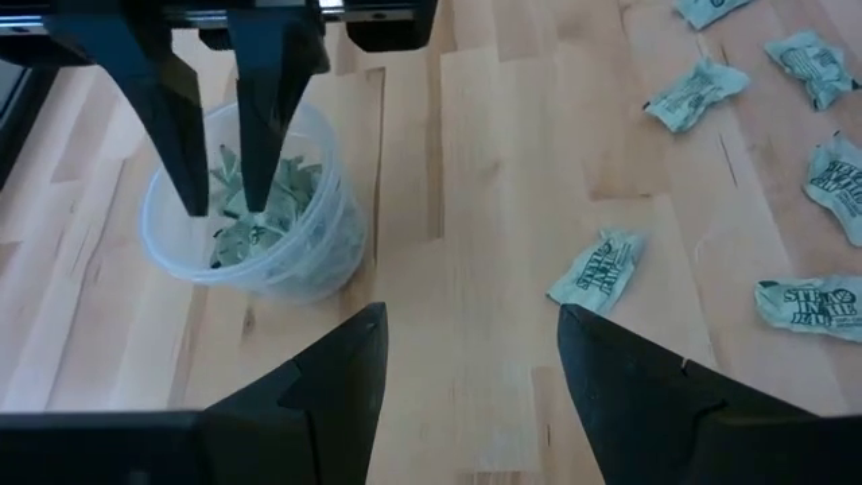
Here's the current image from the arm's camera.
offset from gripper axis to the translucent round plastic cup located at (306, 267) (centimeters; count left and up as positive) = (7.4, -2.9)
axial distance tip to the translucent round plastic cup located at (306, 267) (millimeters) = 104
